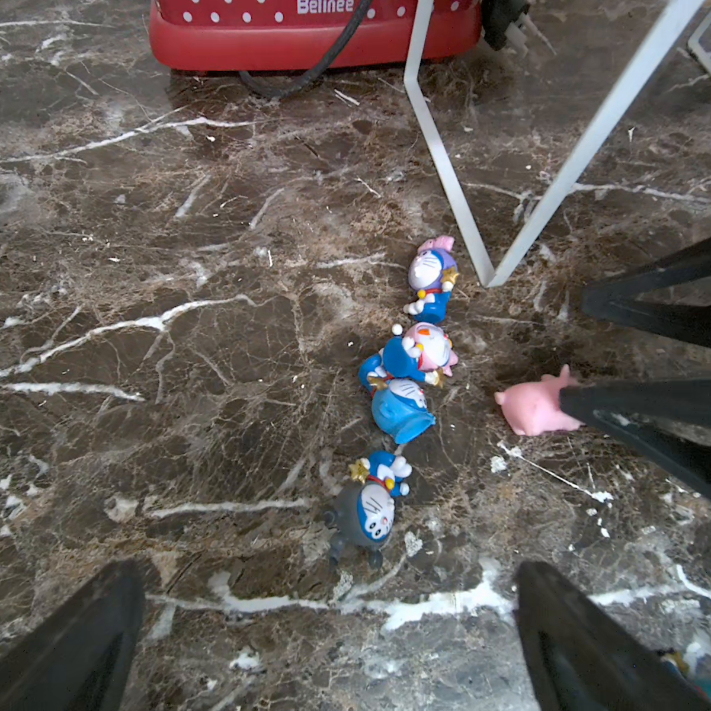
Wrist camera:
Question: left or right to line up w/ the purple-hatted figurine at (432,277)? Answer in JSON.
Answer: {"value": "right"}

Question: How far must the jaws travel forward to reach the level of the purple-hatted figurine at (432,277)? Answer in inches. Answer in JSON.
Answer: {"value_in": 6.7}

